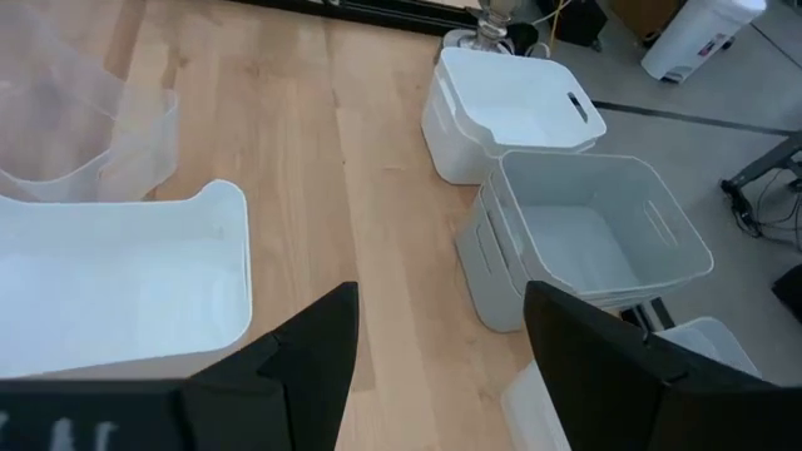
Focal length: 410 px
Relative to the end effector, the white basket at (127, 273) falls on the left.
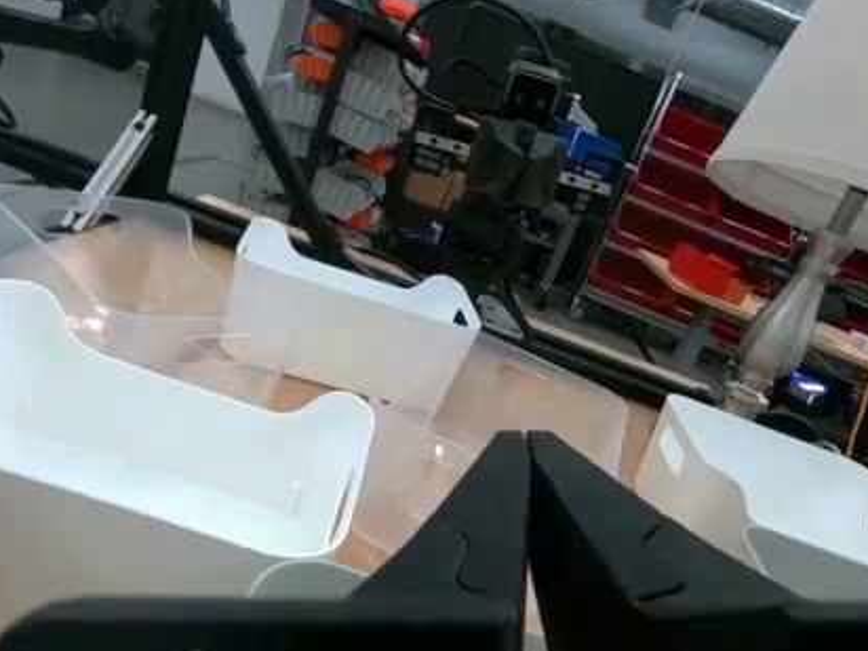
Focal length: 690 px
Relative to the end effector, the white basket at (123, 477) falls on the left.
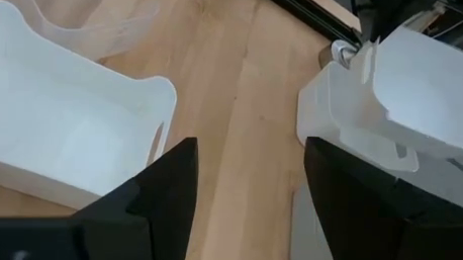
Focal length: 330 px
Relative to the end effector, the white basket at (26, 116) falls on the left.
